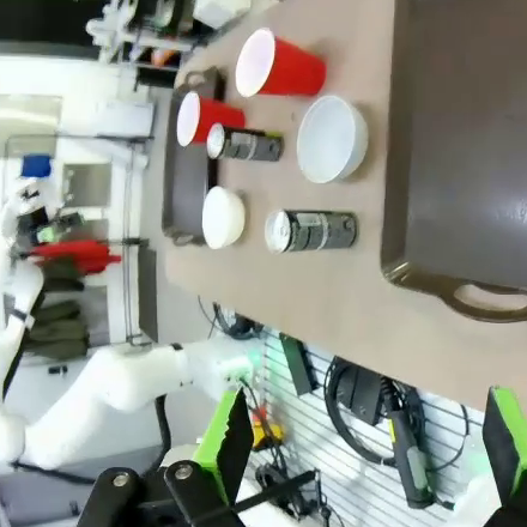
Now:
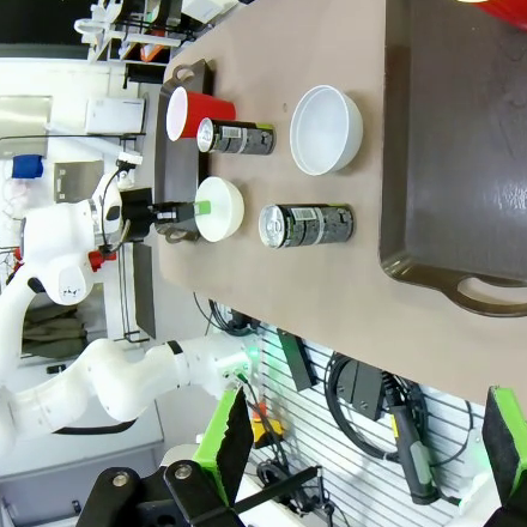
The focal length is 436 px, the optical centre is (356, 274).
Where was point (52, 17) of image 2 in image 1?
[64, 17]
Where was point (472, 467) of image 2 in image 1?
[467, 473]
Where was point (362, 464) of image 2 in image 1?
[359, 468]
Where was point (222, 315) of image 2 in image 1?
[225, 319]
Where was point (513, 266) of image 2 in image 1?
[508, 274]
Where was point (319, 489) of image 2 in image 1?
[316, 493]
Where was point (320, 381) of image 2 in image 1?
[320, 386]
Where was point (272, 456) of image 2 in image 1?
[271, 460]
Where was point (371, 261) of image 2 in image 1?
[373, 267]
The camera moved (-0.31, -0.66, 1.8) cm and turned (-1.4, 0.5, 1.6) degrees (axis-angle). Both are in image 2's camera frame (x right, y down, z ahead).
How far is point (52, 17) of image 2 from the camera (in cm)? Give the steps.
Match in image 1: (64, 17)
Lens distortion: too large to triangulate
Depth ≈ 306.5 cm
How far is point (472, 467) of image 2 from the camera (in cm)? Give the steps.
Match in image 1: (467, 473)
Lens distortion: too large to triangulate
Depth ≈ 63.0 cm
